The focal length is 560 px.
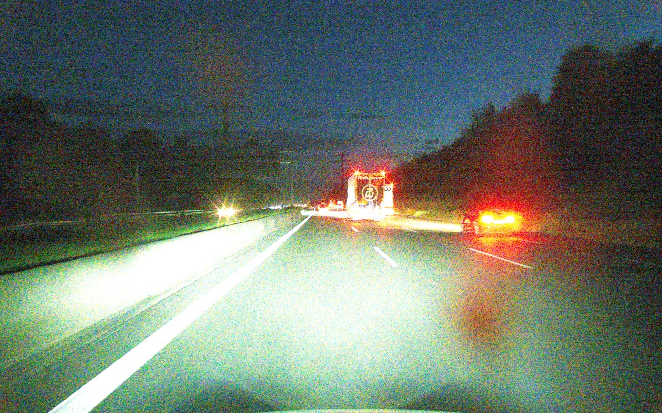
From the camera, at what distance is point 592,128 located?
43370mm

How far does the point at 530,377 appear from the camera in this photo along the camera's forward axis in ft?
17.2

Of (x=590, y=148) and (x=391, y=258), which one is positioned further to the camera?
(x=590, y=148)

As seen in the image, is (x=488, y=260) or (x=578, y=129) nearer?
(x=488, y=260)

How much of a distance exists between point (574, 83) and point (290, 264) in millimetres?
49519

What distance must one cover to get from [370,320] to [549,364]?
103 inches

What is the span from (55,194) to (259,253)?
4688 cm

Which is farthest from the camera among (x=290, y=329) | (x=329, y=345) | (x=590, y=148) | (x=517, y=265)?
(x=590, y=148)

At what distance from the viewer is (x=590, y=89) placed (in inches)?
1804

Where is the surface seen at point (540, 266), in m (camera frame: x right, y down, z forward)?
(5.26, 1.57, 14.36)

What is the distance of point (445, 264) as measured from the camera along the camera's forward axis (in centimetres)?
1498

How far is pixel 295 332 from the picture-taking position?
6.80 metres

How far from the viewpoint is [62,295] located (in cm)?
645

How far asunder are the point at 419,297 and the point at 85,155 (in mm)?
71600

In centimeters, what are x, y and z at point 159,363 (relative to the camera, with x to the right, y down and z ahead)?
(-173, 150, 545)

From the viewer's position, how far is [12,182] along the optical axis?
48865 mm

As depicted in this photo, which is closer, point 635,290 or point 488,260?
point 635,290

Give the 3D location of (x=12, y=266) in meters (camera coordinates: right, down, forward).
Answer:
(-3.50, 0.65, 6.00)

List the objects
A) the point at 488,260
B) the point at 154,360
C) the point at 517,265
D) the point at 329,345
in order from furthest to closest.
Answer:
the point at 488,260 > the point at 517,265 > the point at 329,345 > the point at 154,360

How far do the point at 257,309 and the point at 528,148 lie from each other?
62.0 meters

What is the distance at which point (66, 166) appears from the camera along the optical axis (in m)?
61.9

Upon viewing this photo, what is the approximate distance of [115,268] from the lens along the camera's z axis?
8209mm

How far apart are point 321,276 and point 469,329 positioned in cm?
554
